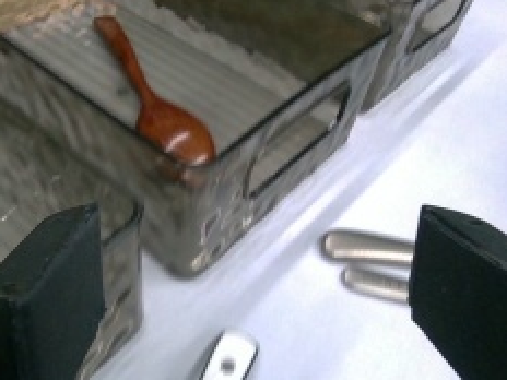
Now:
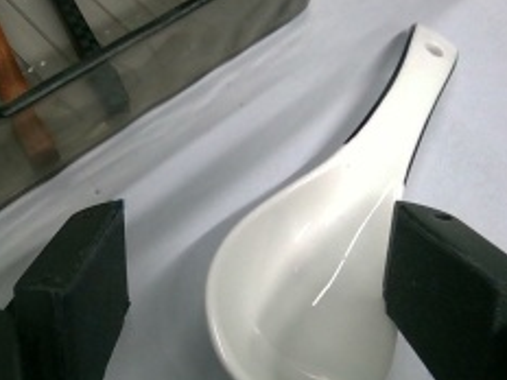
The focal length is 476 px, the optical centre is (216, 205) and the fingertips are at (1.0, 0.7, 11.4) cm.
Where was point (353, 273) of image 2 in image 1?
out of view
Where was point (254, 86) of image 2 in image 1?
out of view
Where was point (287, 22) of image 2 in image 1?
[124, 344]
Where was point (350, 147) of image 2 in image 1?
out of view
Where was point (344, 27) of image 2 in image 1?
[171, 338]
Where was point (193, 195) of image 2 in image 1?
out of view
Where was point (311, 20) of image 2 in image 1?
[145, 337]
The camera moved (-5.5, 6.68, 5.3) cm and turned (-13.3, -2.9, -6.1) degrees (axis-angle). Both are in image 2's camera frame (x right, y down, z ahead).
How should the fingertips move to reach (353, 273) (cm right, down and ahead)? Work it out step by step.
Same point in image 1: out of view, so can't triangulate
Depth ≈ 10.9 cm
Right of the camera = (x - centre x) · depth / focal length = (353 - 216) · 10.9 / 476 = 3.1 cm
Down from the camera = (y - centre y) · depth / focal length = (273 - 205) · 10.9 / 476 = 1.6 cm
Offset = (right, down, depth) - fingertips = (3.1, 1.6, 10.9) - (1.0, 0.7, 11.4) = (2.1, 0.9, -0.5) cm
If I closed now, would that point be between the fingertips? maybe
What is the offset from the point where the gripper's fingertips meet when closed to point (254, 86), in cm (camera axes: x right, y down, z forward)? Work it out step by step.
Same point in image 1: out of view, so can't triangulate
Depth ≈ 14.3 cm
Right of the camera = (x - centre x) · depth / focal length = (254 - 216) · 14.3 / 476 = 1.1 cm
Down from the camera = (y - centre y) · depth / focal length = (86 - 205) · 14.3 / 476 = -3.6 cm
Offset = (right, down, depth) - fingertips = (1.1, -3.6, 14.3) - (1.0, 0.7, 11.4) = (0.1, -4.3, 2.9) cm
If I closed now, would that point be between the fingertips? no
